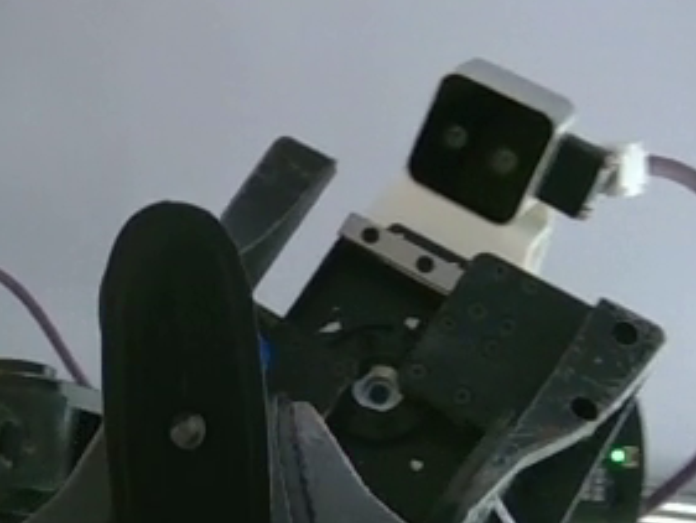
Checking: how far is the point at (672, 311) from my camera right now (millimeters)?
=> I'd say 935 mm.
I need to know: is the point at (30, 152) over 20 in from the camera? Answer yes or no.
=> yes
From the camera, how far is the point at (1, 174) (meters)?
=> Looks like 0.789 m.
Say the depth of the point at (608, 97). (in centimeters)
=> 81.1 cm, roughly.
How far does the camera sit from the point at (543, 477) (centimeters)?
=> About 30.5 cm.
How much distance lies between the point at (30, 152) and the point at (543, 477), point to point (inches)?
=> Approximately 22.7 in.
